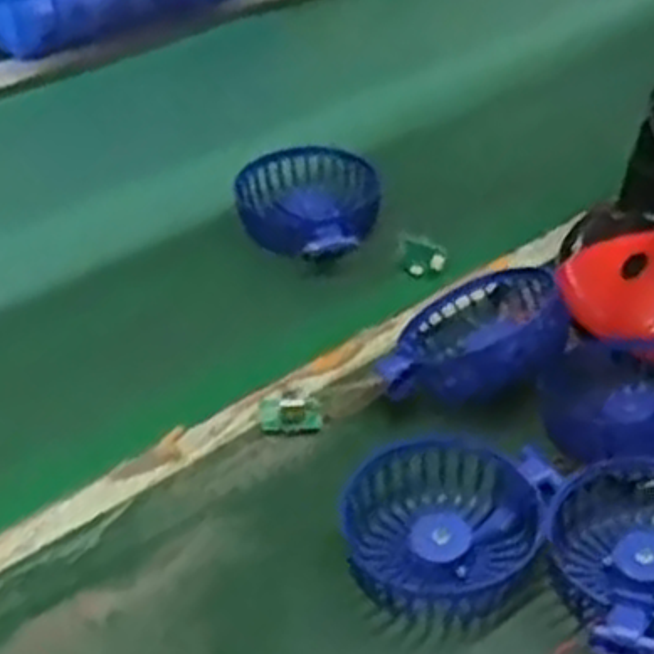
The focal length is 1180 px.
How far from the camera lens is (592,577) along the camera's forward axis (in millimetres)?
516

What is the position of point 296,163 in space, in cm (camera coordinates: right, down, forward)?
(-1.8, -10.4, 76.4)

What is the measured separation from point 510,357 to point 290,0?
0.545 m

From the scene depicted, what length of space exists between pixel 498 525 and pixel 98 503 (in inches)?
7.36

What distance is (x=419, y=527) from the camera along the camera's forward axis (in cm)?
52.2

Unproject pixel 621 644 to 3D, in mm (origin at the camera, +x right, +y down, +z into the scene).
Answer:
(116, 126, 452)

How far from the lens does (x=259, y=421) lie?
23.29 inches

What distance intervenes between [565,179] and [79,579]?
40.3 cm

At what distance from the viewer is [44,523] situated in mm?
559

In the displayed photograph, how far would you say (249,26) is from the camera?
1.005 m

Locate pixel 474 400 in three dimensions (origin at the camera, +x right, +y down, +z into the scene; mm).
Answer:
(74, 37, 582)

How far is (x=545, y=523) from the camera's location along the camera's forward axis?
52.0 cm

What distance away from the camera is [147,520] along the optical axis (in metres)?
0.555

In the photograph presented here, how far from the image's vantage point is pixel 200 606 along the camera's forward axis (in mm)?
530

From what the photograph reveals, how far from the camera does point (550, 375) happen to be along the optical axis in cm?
58.4
